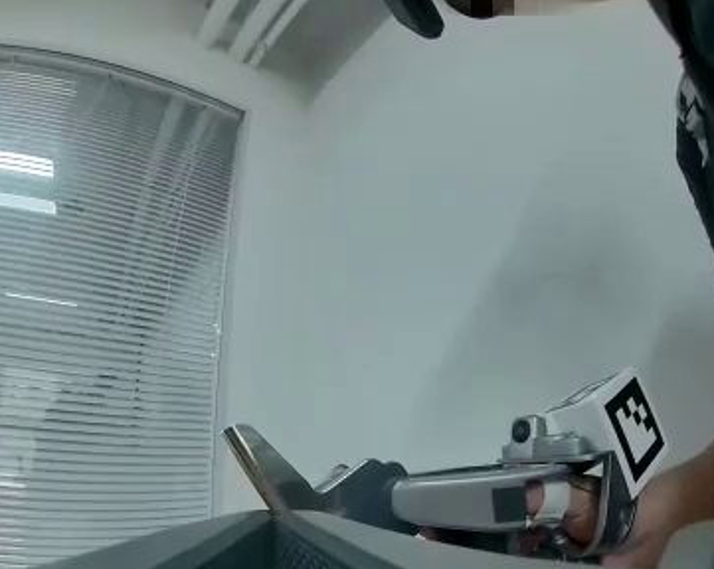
The spot at (513, 309) is how far from the camera? Answer in a sentence. -> The spot at (513, 309) has a depth from the camera of 565 mm.
Please verify whether the lens is less than 1000 mm from the spot at (212, 368). (Y/N) -> Y.
depth of the spot at (459, 170)
Answer in a sentence. -> The depth of the spot at (459, 170) is 749 mm.
What's the range from the camera to the spot at (242, 206)? Answer in a sentence. -> The distance from the camera to the spot at (242, 206) is 954 mm.
